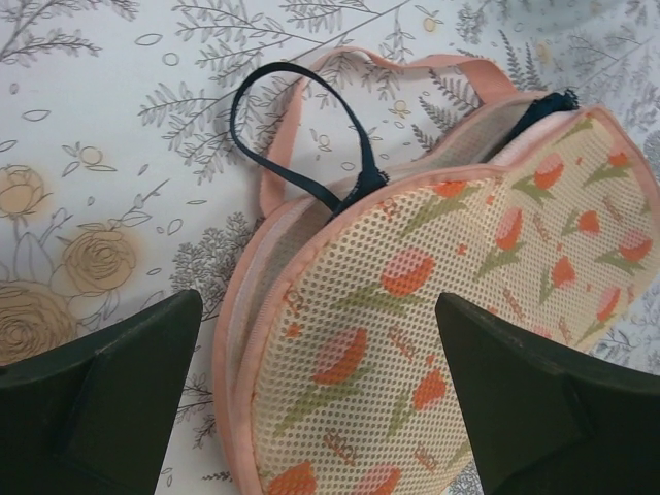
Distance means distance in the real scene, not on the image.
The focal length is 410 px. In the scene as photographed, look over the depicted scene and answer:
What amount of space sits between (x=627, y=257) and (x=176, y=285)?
0.29 metres

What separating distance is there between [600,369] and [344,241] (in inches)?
3.84

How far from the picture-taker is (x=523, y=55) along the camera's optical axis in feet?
0.93

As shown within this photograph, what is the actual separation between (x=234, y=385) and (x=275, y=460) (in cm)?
3.4

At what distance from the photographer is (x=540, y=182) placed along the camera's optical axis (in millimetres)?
228

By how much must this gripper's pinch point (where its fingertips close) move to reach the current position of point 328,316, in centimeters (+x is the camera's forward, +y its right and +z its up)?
(1.3, 0.4, -0.8)

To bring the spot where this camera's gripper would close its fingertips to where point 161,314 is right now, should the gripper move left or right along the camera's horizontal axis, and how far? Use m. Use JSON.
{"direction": "left", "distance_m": 0.045}

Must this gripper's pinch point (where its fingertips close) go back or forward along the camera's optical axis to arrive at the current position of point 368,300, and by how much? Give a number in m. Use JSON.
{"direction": "forward", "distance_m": 0.021}

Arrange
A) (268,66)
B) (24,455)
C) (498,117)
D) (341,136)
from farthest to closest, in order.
(498,117)
(341,136)
(268,66)
(24,455)

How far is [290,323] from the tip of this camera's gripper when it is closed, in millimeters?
15

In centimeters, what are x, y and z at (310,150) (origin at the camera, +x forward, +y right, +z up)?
(21.3, -0.6, 5.3)

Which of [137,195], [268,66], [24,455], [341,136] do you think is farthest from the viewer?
[341,136]

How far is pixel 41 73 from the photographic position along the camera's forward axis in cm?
15.7

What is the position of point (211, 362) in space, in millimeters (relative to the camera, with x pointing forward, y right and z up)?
(196, -53, -54)

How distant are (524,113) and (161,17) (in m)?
0.21

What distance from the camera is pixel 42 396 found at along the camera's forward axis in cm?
6.6

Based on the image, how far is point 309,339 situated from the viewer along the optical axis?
15.9cm

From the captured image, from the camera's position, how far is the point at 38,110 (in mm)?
158

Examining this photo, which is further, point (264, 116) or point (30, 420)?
point (264, 116)

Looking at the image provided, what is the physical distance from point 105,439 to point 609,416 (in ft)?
0.31

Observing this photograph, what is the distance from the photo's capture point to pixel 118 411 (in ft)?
0.30

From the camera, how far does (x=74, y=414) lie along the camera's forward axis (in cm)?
7.5

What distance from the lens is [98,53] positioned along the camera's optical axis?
6.51 inches

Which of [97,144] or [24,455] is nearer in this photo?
[24,455]

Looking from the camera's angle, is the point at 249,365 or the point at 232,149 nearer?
the point at 249,365

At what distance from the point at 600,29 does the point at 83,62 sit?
1.234 ft

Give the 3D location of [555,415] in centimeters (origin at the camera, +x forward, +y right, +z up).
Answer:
(7.5, 4.4, -3.1)
